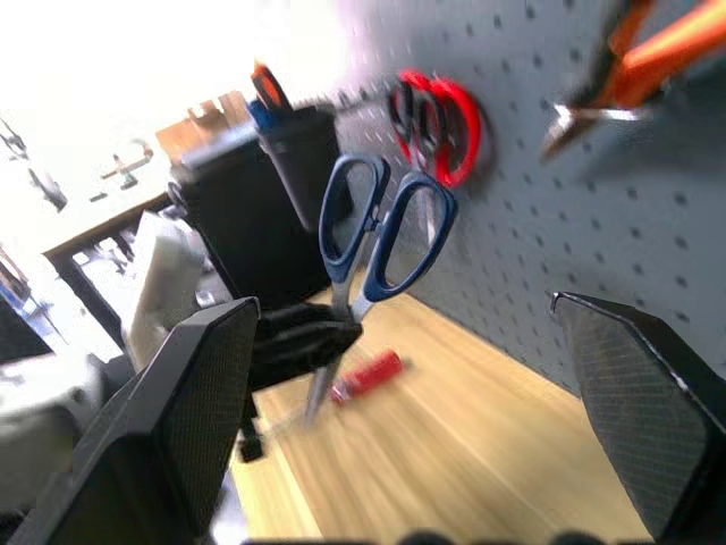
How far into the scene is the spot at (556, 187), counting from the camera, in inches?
10.6 inches.
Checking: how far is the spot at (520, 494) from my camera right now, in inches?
12.7 inches.
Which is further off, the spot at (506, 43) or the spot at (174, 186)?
The spot at (174, 186).
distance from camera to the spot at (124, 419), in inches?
2.5 inches.
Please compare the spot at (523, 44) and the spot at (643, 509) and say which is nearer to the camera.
The spot at (643, 509).
